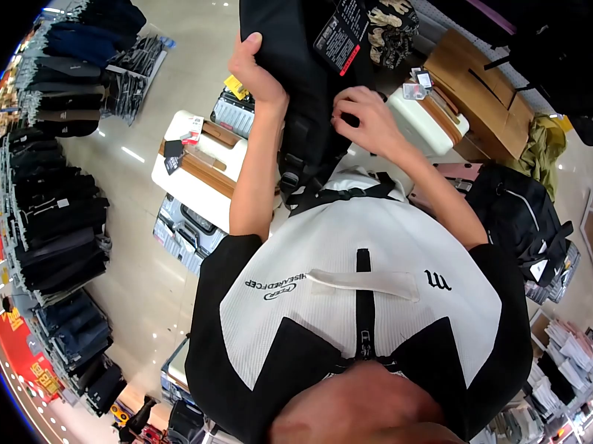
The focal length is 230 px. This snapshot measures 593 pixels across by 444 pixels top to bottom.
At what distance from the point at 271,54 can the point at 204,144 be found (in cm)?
62.3

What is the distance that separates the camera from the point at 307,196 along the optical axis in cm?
44.6

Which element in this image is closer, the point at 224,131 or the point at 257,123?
the point at 257,123

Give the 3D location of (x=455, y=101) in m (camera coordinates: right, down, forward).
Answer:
(0.709, -0.566, 0.745)

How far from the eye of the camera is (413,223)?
12.32 inches

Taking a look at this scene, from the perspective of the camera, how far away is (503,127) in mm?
724

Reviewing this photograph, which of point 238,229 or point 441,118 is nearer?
point 238,229

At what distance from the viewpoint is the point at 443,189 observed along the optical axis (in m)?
0.297

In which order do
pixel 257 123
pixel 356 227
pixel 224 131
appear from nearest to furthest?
1. pixel 257 123
2. pixel 356 227
3. pixel 224 131

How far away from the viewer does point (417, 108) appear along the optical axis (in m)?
0.776

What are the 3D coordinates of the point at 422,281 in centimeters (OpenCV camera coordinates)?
(13.1, 6.3, 20.6)

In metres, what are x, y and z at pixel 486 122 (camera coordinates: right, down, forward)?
(0.912, -0.505, 0.738)

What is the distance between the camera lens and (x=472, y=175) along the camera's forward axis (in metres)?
0.733

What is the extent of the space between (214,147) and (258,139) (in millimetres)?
520

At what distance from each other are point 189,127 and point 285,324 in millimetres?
808

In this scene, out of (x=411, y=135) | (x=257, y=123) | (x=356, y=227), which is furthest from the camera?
(x=411, y=135)

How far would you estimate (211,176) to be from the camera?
75.2 cm

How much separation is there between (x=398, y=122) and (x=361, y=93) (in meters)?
0.779

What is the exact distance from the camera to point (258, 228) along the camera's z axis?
1.210ft

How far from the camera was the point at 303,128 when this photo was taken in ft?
1.015

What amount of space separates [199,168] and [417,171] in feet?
2.297

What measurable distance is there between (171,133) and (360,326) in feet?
2.992

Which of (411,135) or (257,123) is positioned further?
(411,135)
